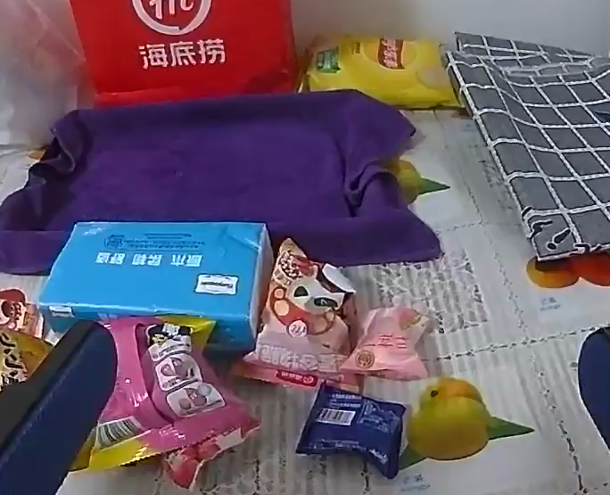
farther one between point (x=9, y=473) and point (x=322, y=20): Point (x=322, y=20).
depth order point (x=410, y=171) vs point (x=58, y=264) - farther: Point (x=410, y=171).
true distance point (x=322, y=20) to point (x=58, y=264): 44.0 cm.
